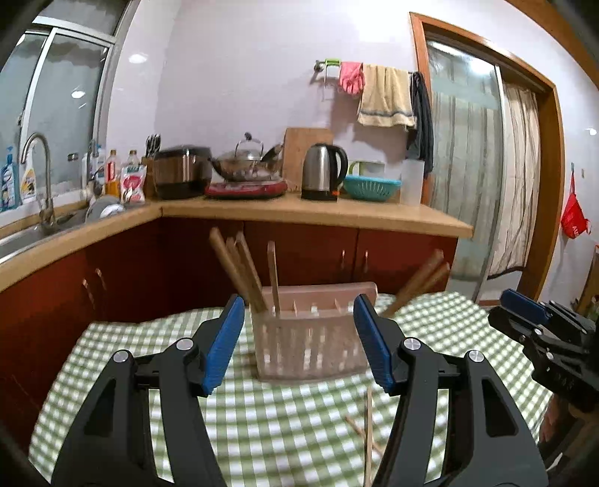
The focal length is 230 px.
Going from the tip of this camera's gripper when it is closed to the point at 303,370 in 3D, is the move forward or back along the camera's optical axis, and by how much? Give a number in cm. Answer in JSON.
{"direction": "forward", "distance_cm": 17.5}

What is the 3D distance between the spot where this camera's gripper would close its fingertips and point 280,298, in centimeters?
20.0

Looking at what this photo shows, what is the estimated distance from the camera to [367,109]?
100.2cm

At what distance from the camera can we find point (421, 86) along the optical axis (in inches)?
35.06

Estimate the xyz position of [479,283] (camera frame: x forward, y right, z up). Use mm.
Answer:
(1383, 1402, -325)

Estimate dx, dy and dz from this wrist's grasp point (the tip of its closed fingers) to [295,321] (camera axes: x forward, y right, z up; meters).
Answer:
(0.140, -0.005, -0.062)

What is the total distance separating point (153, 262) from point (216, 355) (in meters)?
0.842

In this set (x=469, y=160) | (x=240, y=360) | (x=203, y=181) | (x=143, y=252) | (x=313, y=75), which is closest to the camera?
(x=240, y=360)

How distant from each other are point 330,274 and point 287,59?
119.9cm

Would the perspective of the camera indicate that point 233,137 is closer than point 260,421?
No

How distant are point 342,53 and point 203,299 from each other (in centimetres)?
144.6

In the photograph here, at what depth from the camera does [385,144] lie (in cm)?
109.9

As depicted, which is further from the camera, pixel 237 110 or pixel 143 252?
pixel 237 110

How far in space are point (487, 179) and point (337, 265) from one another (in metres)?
1.461

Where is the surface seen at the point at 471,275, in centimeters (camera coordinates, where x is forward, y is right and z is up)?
(143.9, 135.2, -26.5)

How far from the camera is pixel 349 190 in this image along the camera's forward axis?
0.993 metres

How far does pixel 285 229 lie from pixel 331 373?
48.5 cm

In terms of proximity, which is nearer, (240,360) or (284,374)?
(284,374)

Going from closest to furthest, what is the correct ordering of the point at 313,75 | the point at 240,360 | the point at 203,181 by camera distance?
the point at 240,360, the point at 203,181, the point at 313,75

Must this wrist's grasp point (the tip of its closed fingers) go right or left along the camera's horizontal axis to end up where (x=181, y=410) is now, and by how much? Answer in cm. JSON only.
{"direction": "left", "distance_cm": 3.4}

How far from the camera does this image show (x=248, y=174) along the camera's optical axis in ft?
2.896

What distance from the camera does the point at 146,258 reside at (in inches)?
27.77

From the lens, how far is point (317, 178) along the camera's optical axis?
0.867m

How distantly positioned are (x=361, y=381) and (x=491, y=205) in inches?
67.98

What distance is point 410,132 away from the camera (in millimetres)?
1027

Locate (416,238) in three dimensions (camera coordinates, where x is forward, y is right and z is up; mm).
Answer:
(675, 375, 13)
